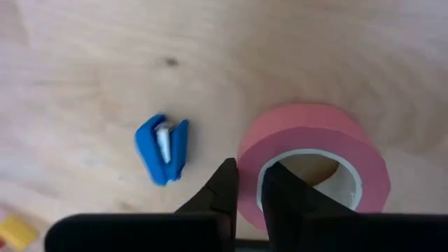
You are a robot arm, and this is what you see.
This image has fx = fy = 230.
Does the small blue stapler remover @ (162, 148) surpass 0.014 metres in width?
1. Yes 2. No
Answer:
1.
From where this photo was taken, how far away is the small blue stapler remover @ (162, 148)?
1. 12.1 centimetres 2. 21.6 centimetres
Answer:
1.
